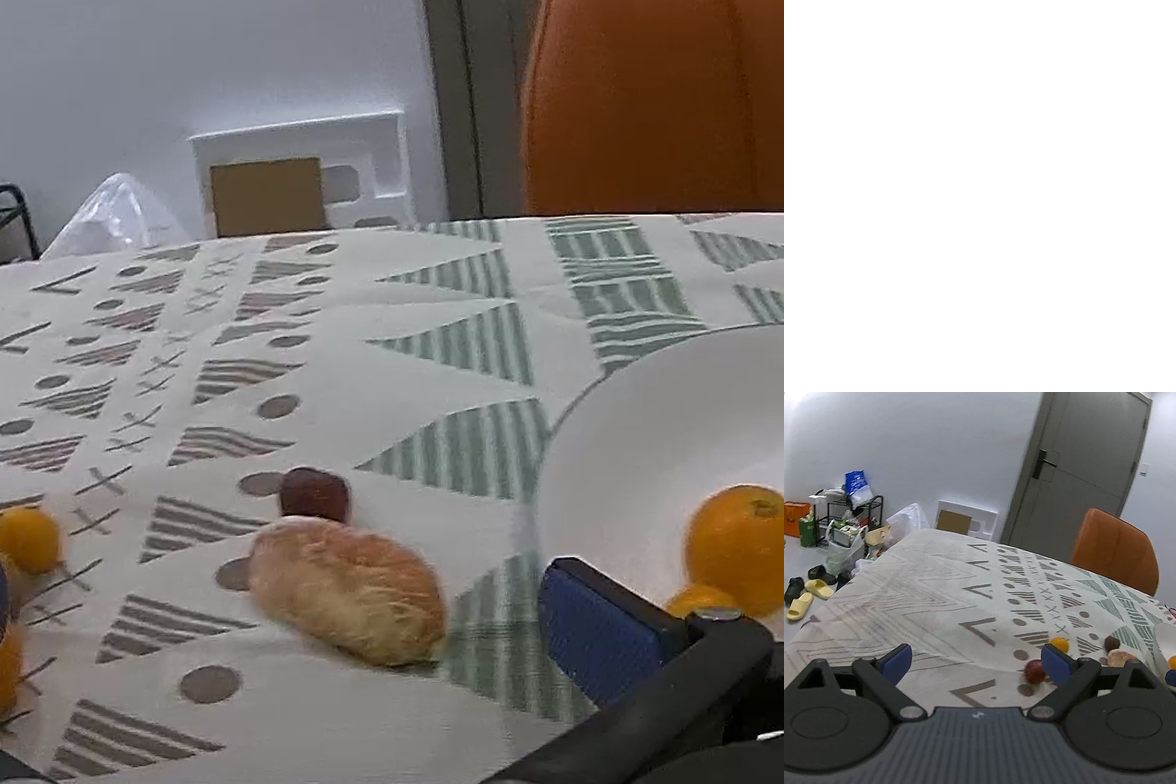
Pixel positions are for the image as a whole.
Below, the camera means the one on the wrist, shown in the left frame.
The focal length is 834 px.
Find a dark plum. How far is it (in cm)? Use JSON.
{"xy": [312, 493], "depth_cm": 27.9}
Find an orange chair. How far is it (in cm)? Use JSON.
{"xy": [744, 85], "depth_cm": 66.1}
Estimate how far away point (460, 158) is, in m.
1.675
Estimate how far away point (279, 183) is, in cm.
174.4
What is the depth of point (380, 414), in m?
0.331
